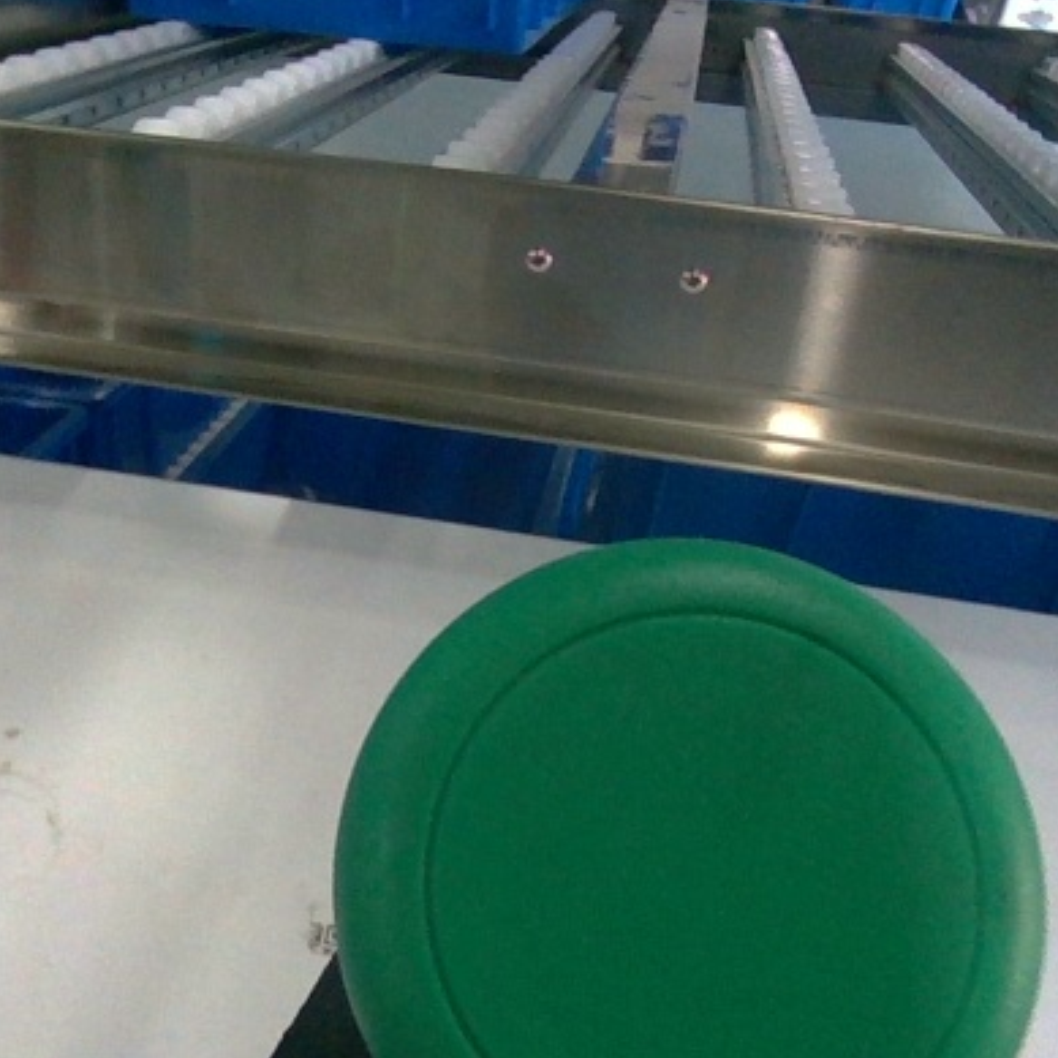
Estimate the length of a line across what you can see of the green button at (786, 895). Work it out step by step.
Actual span ≈ 4.1 cm
Edges: (337, 918), (1043, 883)
Span in pixels = √((1043 − 337)² + (918 − 883)²) = 707 px
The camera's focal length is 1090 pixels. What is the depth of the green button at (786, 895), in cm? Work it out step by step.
Distance from the camera = focal length × actual span / span in pixels = 1090 × 4.1 / 707 = 6.3 cm
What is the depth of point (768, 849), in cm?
6.1
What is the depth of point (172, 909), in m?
0.370
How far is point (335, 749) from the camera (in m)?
0.423
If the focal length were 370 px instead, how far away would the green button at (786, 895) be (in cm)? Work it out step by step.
Distance from the camera = focal length × actual span / span in pixels = 370 × 4.1 / 707 = 2.1 cm
